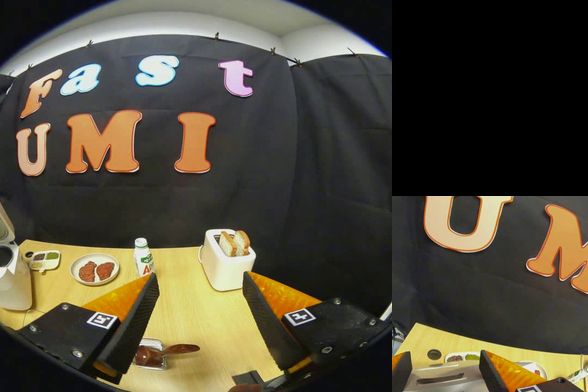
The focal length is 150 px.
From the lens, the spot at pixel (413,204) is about 16.1 inches away.
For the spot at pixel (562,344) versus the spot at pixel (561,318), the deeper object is the spot at pixel (562,344).
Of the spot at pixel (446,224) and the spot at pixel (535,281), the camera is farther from the spot at pixel (535,281).
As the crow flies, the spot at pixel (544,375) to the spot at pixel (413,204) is 38.2 inches.
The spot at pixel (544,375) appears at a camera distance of 20.4 inches.
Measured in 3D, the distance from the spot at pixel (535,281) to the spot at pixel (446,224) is 15.7 inches.
